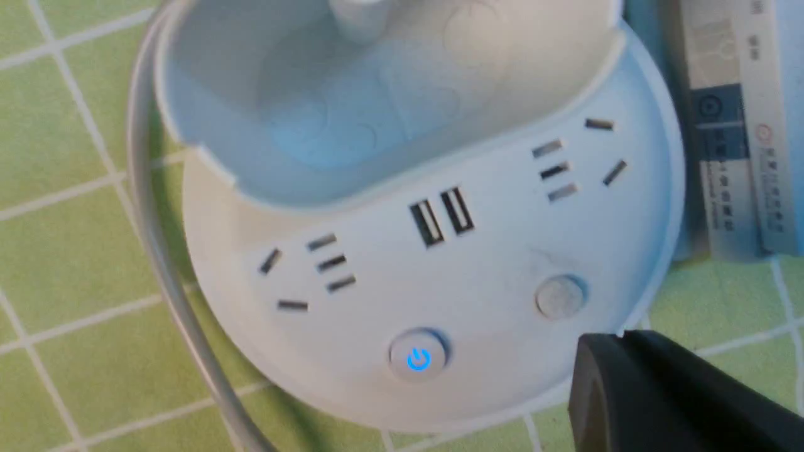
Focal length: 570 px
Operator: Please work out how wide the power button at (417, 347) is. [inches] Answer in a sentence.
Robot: The width across the power button at (417, 347) works out to 0.6 inches.
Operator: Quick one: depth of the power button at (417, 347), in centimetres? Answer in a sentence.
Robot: The power button at (417, 347) appears at a camera distance of 15.3 centimetres.
